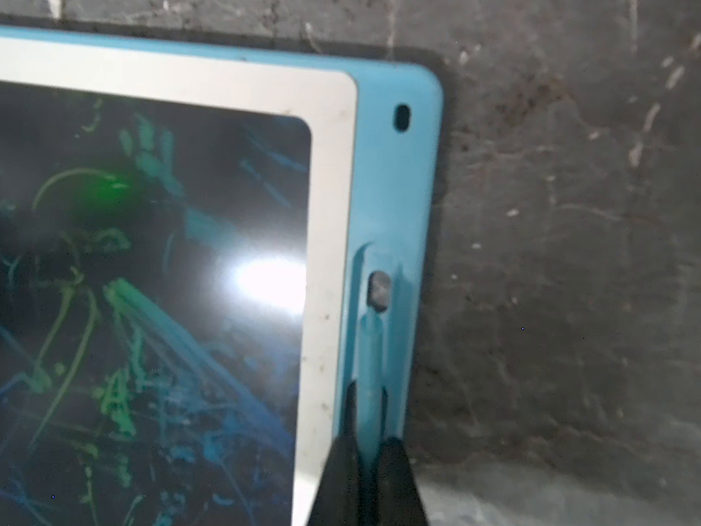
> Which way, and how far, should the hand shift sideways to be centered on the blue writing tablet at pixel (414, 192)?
Right 0.6 centimetres
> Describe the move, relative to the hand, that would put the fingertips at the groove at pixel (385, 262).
Right 0.0 centimetres, up 3.7 centimetres, forward 1.4 centimetres
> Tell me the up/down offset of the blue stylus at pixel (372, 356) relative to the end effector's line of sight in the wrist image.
Up 2.1 centimetres
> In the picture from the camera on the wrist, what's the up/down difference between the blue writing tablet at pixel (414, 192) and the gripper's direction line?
Up 5.1 centimetres
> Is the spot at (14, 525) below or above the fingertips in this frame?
Below
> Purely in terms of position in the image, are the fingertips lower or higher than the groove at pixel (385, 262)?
Lower
